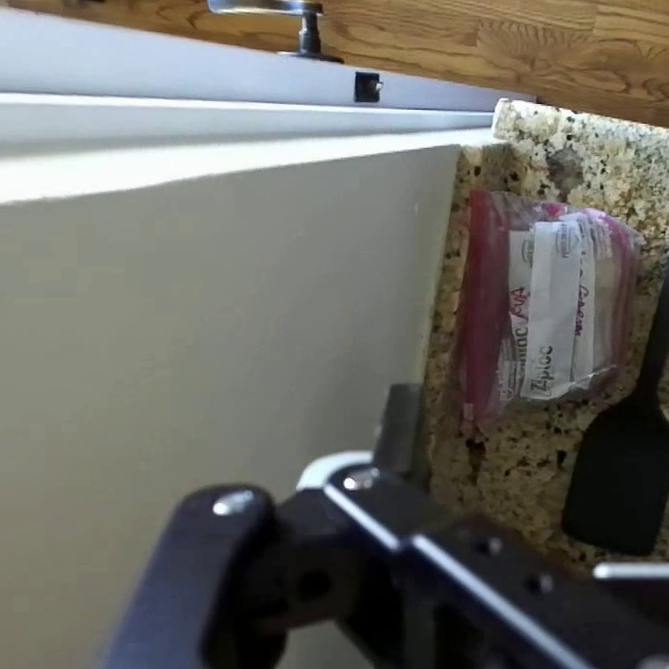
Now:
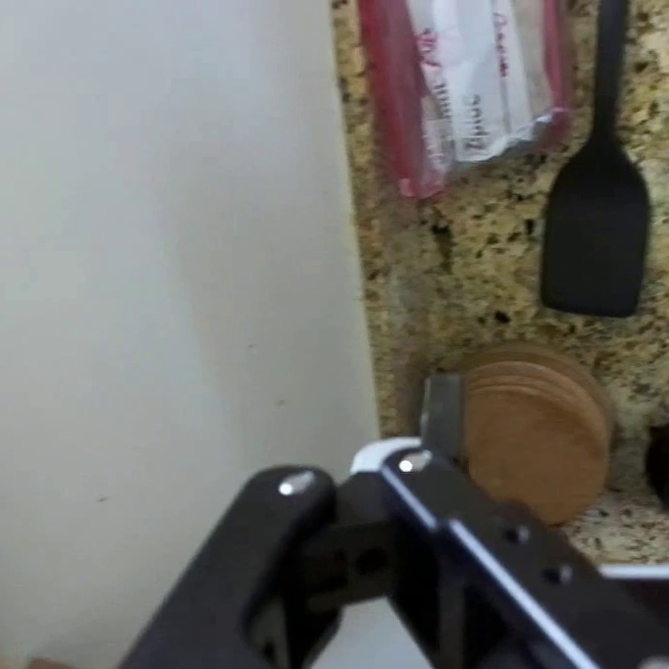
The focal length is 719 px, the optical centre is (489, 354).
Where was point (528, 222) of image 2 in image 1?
[560, 452]
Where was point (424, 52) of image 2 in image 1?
[514, 305]
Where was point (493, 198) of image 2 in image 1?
[532, 426]
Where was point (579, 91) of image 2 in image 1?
[629, 352]
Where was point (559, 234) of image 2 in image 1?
[588, 466]
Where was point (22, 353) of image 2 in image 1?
hidden
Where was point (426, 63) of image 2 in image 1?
[514, 314]
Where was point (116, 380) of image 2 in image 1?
hidden
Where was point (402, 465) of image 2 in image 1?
on the gripper
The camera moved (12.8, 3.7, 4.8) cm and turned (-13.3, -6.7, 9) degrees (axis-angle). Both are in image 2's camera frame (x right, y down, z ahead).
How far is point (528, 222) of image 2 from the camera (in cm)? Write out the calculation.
Same point in image 1: (560, 452)
Lens distortion: small
With the camera's turn undone = (560, 452) rotated by (13.3, 6.7, -9) degrees = (648, 266)
Parallax in x = 648 − 528 = 120 px
Pixels from centre = 648 − 489 = 159 px
Depth = (focal length × move right − pixels from centre × move ahead) / parallax = (719 × 12.8 − 159 × 4.8) / 120 = (9203.2 − 763.2) / 120 = 8440 / 120 = 70.3 cm
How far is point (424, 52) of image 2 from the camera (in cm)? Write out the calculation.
Same point in image 1: (514, 305)
Lens distortion: small
With the camera's turn undone = (514, 305) rotated by (13.3, 6.7, -9) degrees = (580, 120)
Parallax in x = 580 − 424 = 156 px
Pixels from centre = 580 − 489 = 91 px
Depth = (focal length × move right − pixels from centre × move ahead) / parallax = (719 × 12.8 − 91 × 4.8) / 156 = (9203.2 − 436.8) / 156 = 8766.4 / 156 = 56.2 cm
